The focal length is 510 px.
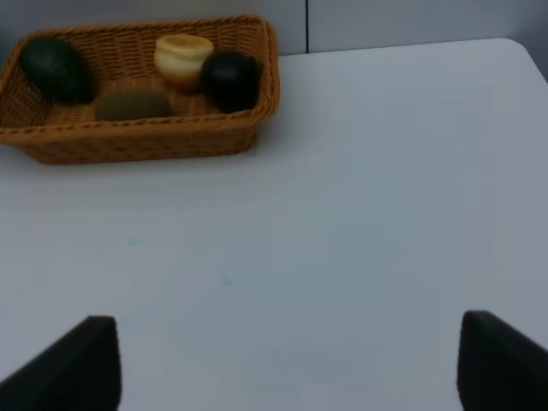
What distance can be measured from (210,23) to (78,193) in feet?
0.816

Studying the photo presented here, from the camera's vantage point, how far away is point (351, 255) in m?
0.457

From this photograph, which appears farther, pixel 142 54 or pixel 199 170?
pixel 142 54

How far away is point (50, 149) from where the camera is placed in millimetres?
531

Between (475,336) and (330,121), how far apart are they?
494 mm

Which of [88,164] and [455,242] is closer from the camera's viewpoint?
[455,242]

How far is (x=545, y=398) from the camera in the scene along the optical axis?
0.279 ft

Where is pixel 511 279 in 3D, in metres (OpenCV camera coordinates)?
(0.197, 0.058, 0.429)

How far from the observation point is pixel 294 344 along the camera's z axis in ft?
1.321

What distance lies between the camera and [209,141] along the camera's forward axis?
1.732ft

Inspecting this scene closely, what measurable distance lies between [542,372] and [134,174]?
503 mm

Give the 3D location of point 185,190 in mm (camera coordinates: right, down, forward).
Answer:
(-89, -19, 527)

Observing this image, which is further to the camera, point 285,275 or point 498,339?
point 285,275

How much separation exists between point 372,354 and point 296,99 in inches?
13.11

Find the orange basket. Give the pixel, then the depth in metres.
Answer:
(129, 136), 0.493 metres

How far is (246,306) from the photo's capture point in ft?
1.407

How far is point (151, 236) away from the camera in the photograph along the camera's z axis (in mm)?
489

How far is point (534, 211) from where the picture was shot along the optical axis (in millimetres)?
475
